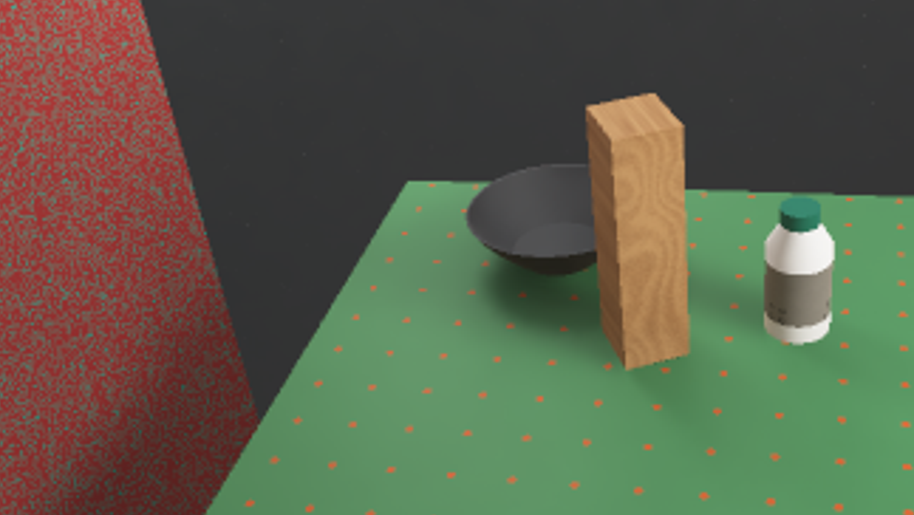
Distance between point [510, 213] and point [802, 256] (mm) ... 296 millimetres
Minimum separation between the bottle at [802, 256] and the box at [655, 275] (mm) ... 66 millimetres
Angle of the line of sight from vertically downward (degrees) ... 58°
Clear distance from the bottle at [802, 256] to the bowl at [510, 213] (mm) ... 121 millimetres
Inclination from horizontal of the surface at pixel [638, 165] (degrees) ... 90°
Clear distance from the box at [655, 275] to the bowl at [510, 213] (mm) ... 44 millimetres
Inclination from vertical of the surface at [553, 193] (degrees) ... 43°
